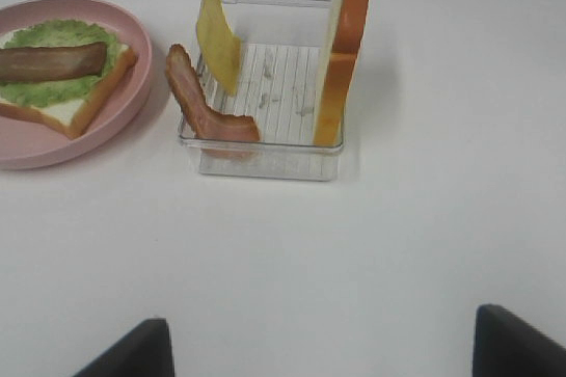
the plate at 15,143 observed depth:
45.8 cm.
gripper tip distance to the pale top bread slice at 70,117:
40.5 cm.
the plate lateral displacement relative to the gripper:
Left 25.5 cm.
